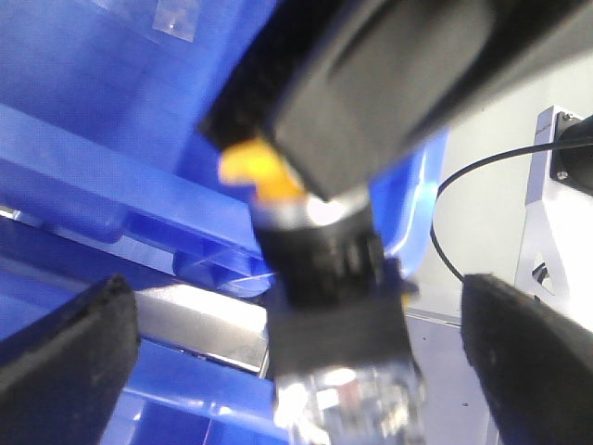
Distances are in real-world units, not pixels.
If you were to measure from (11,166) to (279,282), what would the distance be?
97 mm

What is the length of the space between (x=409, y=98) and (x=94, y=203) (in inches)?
4.71

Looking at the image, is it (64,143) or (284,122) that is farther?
(64,143)

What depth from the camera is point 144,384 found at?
0.464ft

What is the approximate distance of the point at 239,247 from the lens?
0.17 metres

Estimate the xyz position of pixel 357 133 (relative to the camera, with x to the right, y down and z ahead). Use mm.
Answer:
(13, -15, 96)

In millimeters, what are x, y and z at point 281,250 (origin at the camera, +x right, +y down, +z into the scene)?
(-4, 11, 108)

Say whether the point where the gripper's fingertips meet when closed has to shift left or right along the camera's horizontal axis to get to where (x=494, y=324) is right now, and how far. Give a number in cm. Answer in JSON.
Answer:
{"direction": "right", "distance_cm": 4.4}

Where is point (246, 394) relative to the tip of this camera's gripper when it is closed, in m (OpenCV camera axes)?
(-0.016, 0.028, 0.032)

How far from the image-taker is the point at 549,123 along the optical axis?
0.51m

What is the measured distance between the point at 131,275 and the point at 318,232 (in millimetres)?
234

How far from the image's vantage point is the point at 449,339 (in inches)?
30.50

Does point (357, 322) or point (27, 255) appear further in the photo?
point (27, 255)

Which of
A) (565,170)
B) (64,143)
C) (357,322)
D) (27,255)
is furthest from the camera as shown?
(565,170)

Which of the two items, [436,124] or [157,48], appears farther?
[157,48]

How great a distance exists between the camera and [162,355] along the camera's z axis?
14.7 centimetres

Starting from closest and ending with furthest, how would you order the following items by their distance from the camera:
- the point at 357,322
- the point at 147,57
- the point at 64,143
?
the point at 357,322
the point at 64,143
the point at 147,57

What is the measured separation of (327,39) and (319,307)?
6.1cm

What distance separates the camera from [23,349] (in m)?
0.08

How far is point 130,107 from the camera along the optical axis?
0.34 meters

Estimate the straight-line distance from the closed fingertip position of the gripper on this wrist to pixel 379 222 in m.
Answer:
0.10

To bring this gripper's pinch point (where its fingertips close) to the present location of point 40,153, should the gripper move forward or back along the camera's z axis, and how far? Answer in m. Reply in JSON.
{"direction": "forward", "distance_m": 0.030}

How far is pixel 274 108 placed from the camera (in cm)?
9.4

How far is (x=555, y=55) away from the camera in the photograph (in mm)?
103

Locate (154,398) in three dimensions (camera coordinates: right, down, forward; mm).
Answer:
(-44, 59, 141)

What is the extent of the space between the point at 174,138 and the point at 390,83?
0.28 m
